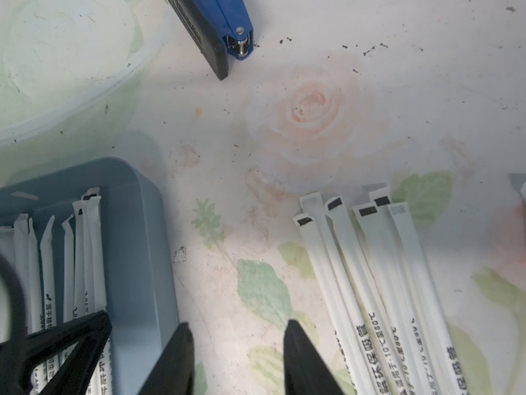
Getting the TCP in line with the stapler seen at (209, 2) takes 0.02 m left and 0.11 m up.
To be level with the stapler seen at (209, 2), the gripper must still advance 0.18 m.
